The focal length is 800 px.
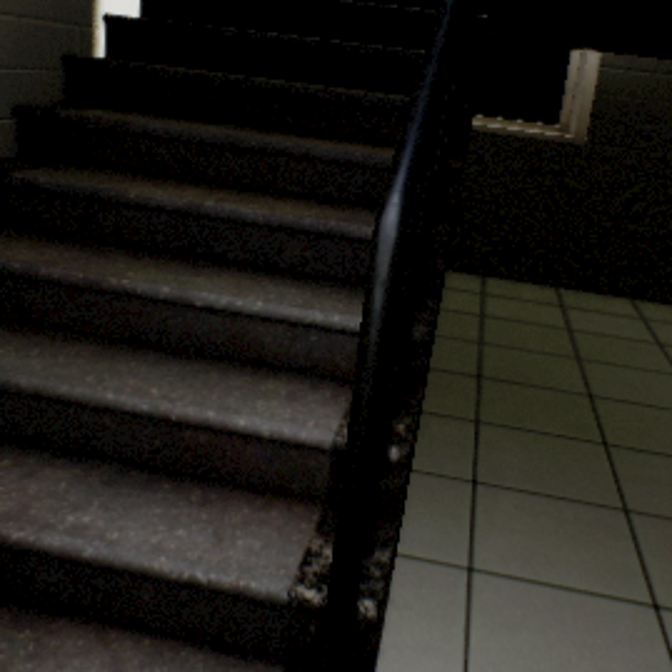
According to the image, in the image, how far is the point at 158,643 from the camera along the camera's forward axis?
1659 millimetres

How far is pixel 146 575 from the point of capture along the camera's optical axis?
1.61 m

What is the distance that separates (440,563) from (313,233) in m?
0.99

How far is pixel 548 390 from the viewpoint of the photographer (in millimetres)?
3627

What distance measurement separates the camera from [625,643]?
2.07 meters

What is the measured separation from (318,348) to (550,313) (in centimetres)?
308

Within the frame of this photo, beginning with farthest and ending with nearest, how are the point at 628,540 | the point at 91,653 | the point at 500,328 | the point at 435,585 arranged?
1. the point at 500,328
2. the point at 628,540
3. the point at 435,585
4. the point at 91,653

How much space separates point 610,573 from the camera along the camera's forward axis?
235cm

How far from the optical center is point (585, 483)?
9.32ft

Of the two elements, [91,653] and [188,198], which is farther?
[188,198]

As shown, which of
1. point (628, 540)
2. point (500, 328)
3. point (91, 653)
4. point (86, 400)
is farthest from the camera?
point (500, 328)

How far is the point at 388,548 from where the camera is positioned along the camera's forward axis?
1723 mm

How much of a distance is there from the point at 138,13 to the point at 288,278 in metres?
1.80

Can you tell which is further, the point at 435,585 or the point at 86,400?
the point at 435,585

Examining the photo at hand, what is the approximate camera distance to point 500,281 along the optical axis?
5476 mm

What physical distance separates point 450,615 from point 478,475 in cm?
77

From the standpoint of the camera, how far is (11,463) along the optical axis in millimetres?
1883

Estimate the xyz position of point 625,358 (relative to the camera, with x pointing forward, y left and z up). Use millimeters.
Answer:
(4180, -1531, -100)

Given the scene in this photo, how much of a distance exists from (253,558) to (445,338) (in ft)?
8.75

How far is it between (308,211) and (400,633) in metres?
1.16

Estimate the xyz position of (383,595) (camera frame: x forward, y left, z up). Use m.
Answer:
(1.61, -0.10, -0.49)

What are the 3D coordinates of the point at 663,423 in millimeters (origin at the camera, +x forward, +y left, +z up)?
(3415, -1401, -356)
